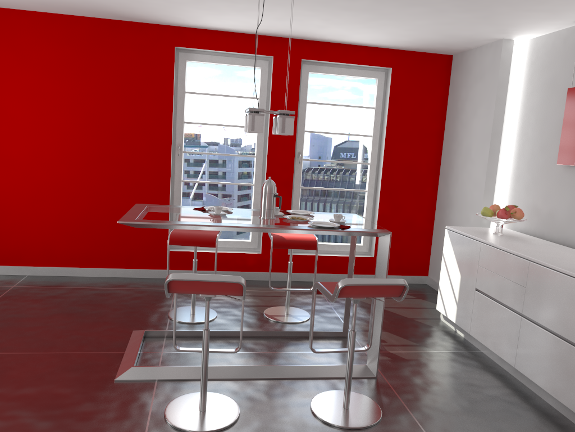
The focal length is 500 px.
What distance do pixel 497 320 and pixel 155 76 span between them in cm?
386

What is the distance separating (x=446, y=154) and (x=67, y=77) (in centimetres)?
405

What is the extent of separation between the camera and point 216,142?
5.35 meters

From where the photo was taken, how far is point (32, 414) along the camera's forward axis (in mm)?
2659

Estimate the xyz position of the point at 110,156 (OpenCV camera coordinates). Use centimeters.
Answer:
(-181, -60, 508)

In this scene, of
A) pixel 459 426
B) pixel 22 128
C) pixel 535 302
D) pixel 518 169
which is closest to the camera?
pixel 459 426

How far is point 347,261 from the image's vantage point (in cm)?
566

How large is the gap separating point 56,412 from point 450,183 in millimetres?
4316

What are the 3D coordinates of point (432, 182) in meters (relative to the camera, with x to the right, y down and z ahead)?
(1.65, -0.38, 5.68)

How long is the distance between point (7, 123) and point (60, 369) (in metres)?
2.85

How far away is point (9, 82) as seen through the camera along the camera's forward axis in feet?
15.8

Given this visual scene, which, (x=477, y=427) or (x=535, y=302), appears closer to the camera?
(x=477, y=427)

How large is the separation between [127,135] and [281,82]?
66.1 inches

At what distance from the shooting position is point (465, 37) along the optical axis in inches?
182

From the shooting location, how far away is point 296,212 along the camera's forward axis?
382 centimetres

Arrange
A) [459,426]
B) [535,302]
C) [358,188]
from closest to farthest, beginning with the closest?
[459,426]
[535,302]
[358,188]

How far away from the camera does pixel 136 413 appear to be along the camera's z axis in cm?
274

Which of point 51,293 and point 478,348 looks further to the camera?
point 51,293

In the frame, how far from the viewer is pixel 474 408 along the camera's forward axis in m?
3.04

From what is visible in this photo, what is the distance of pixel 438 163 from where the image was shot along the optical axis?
5659 mm

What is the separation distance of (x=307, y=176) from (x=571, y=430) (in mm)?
3470

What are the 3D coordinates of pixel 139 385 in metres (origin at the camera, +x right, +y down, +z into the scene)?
(-0.90, 1.03, 3.04)

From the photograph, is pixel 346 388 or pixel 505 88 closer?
pixel 346 388
